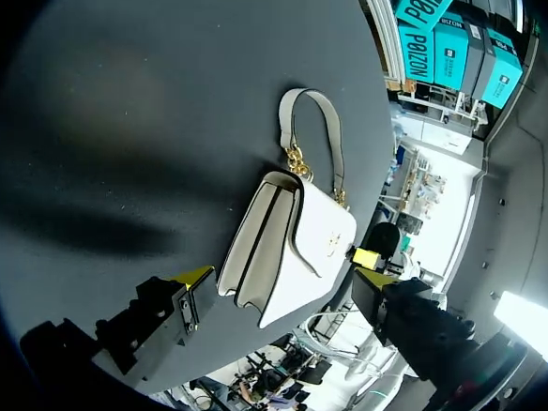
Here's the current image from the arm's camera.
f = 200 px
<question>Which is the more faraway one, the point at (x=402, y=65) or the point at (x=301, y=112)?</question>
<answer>point at (x=402, y=65)</answer>
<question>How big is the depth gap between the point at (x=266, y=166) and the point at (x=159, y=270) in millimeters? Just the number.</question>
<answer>51</answer>
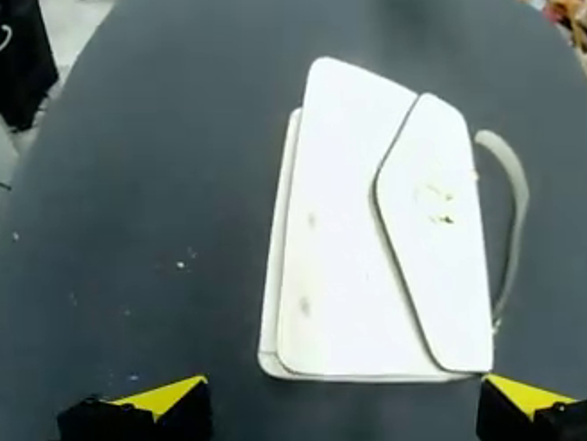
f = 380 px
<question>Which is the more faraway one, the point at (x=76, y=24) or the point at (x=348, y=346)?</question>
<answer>point at (x=76, y=24)</answer>
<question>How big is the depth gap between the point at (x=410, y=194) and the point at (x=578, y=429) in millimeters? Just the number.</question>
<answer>159</answer>
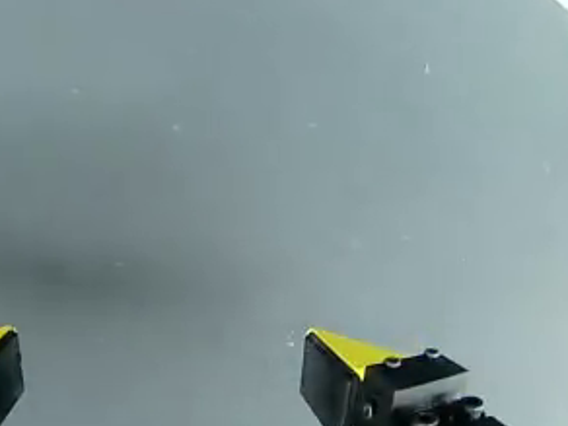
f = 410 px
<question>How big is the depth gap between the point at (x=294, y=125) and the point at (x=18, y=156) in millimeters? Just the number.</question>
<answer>60</answer>
